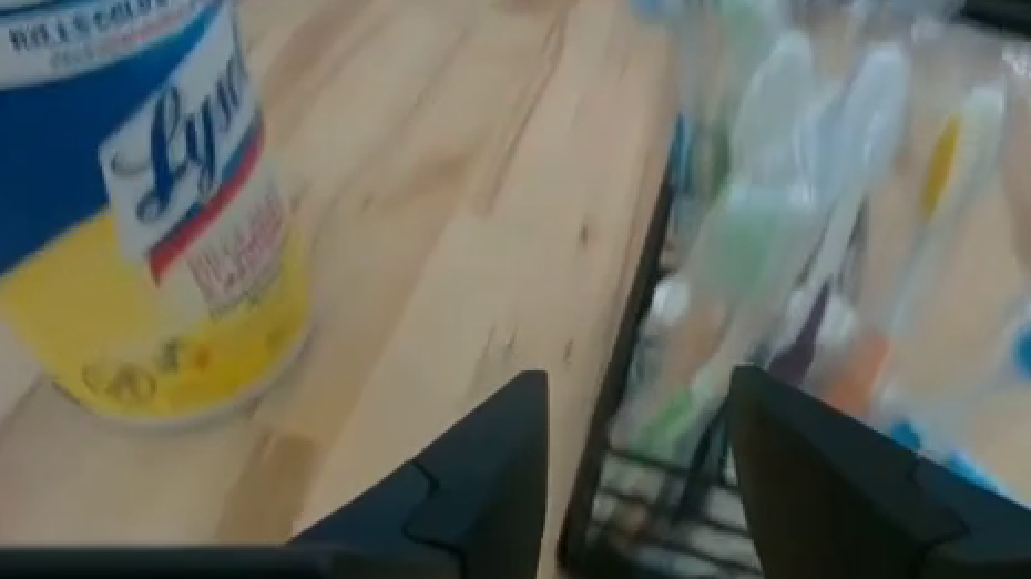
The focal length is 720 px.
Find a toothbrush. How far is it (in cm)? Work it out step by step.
Location: (963, 163)
Edges: (894, 336), (995, 85)
Apparent size = sqrt((995 - 894)^2 + (336 - 85)^2) = 271 px
True size ≈ 6.1 cm
Depth = focal length * true size / apparent size = 720 * 6.1 / 271 = 16.2 cm
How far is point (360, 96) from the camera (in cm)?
45.3
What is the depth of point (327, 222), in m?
0.376
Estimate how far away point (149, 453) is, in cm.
28.3
